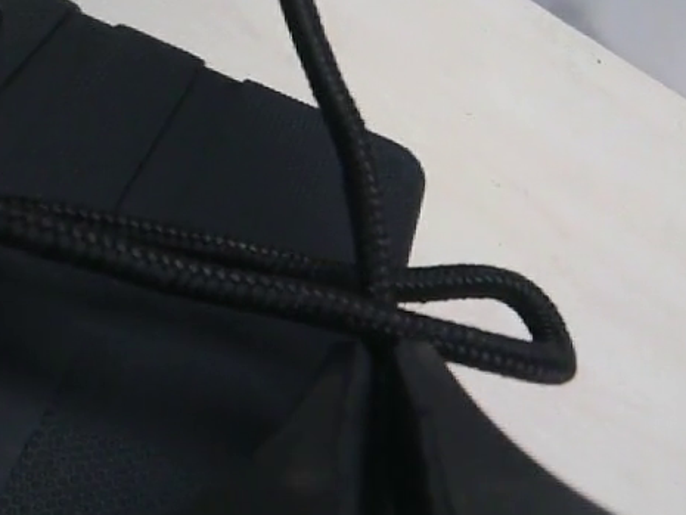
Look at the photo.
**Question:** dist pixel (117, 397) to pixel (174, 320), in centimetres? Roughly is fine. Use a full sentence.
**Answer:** In the real scene, pixel (117, 397) and pixel (174, 320) are separated by 2 cm, point to point.

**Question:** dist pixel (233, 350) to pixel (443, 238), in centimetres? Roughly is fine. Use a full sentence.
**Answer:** In the real scene, pixel (233, 350) and pixel (443, 238) are separated by 16 cm, point to point.

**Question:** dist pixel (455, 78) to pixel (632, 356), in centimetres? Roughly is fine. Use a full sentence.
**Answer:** In the real scene, pixel (455, 78) and pixel (632, 356) are separated by 16 cm, point to point.

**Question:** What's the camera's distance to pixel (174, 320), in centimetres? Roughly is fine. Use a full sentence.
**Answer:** Along the camera's viewing axis, pixel (174, 320) is 15 cm out.

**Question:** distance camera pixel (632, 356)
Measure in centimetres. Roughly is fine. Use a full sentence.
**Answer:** In this image, the depth of pixel (632, 356) is roughly 29 cm.

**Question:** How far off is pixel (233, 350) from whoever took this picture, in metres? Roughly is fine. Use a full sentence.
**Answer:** In camera coordinates, pixel (233, 350) has a depth of 0.15 m.

